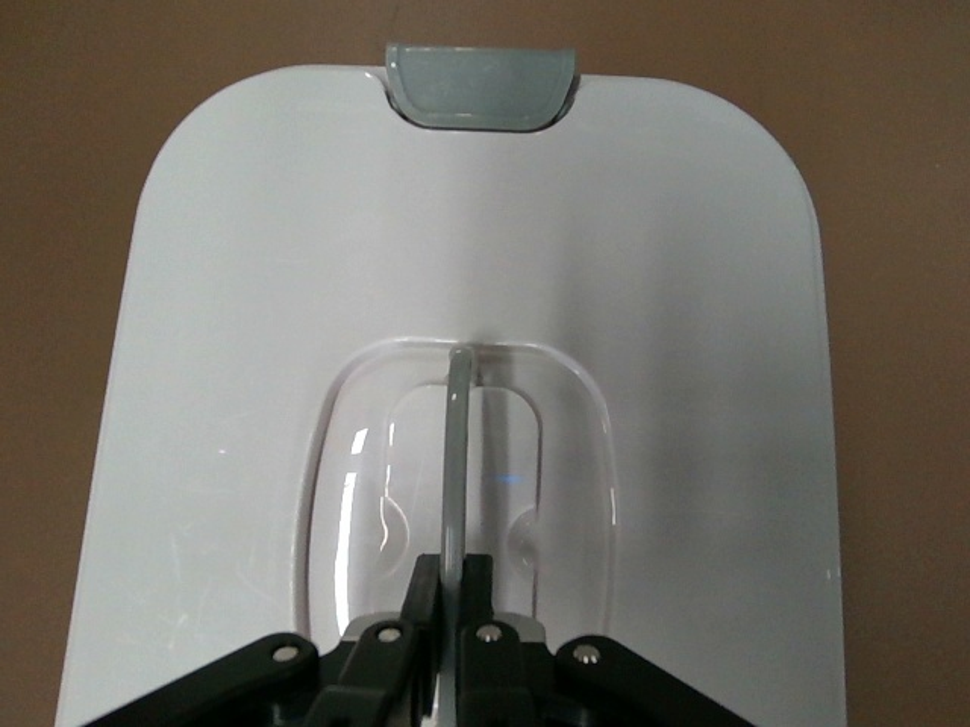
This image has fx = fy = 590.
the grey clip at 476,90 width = 3 centimetres
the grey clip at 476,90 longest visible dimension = 7 centimetres
